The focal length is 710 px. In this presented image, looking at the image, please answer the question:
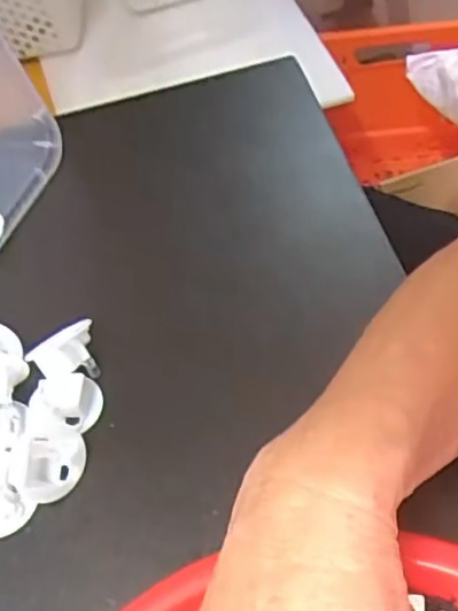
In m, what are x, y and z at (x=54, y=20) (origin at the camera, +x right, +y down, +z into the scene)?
(-0.197, -0.326, 0.867)

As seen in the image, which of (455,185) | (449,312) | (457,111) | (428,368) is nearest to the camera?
(428,368)

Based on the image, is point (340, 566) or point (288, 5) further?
point (288, 5)

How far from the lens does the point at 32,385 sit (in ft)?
1.114

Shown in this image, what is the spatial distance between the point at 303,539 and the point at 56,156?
0.994 ft

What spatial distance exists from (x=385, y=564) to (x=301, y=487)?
31 mm

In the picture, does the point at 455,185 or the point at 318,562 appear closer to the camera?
the point at 318,562

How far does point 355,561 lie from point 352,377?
0.070 meters

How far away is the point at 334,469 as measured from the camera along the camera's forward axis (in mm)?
195

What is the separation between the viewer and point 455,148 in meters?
1.450

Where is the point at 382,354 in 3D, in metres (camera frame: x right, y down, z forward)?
(0.054, 0.017, 0.240)

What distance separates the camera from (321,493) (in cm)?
19.0

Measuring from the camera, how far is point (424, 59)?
3.134 ft

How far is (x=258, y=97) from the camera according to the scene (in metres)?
0.427

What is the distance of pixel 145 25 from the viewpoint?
0.922m

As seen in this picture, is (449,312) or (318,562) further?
(449,312)

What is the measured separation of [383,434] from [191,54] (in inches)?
31.31

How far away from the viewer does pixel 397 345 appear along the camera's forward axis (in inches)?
9.52

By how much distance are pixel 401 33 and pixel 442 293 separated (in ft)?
3.531

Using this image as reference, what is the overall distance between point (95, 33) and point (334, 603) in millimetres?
897

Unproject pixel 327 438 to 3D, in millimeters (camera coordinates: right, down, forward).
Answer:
(30, 40, 206)

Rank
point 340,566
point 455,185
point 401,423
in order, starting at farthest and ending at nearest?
point 455,185, point 401,423, point 340,566

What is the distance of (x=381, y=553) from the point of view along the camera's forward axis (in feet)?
0.604
